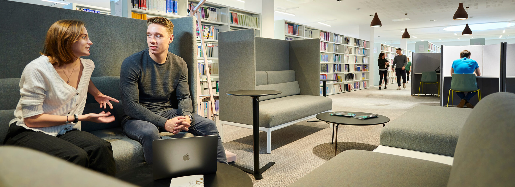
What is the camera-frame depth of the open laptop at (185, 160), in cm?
126.4
